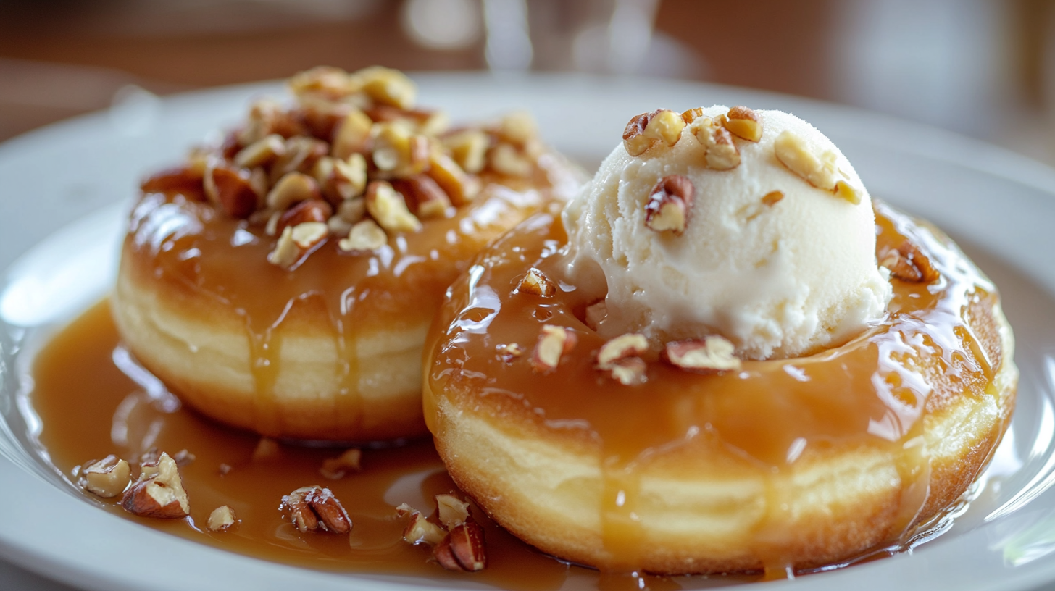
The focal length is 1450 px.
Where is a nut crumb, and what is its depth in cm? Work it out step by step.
Location: (703, 355)
Edge pixels: (665, 353), (738, 359)
Size in pixels = √((738 − 665)² + (359 − 353)²) = 73 px
True size ≈ 1.1 cm
Depth = focal length × true size ÷ size in pixels = 1450 × 1.1 ÷ 73 = 21.8 cm
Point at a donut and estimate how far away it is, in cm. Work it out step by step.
Location: (714, 390)
Edge pixels: (427, 378), (1014, 382)
Size in pixels = √((1014 − 427)² + (382 − 378)²) = 587 px
True size ≈ 9.1 cm
Depth = focal length × true size ÷ size in pixels = 1450 × 9.1 ÷ 587 = 22.5 cm
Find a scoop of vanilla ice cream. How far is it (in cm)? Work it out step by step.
Location: (731, 249)
Edge pixels: (566, 227), (877, 268)
Size in pixels = √((877 − 566)² + (268 − 227)²) = 314 px
True size ≈ 5.0 cm
Depth = focal length × true size ÷ size in pixels = 1450 × 5.0 ÷ 314 = 23.1 cm
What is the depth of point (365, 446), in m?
0.275
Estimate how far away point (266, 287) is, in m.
0.264
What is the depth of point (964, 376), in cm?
23.3
